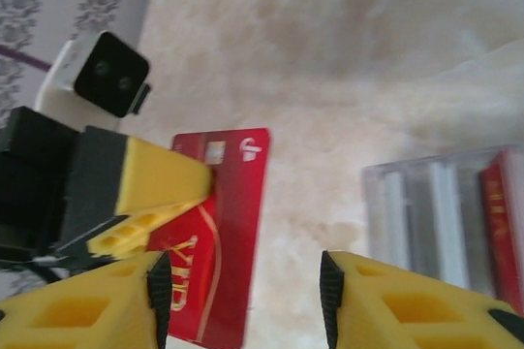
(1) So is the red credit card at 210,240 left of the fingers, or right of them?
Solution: Left
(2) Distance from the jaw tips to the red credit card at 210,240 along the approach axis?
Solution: Approx. 5.1 cm
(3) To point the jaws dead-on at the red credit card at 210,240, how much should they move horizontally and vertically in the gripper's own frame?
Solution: Left 1.4 cm; down 3.7 cm
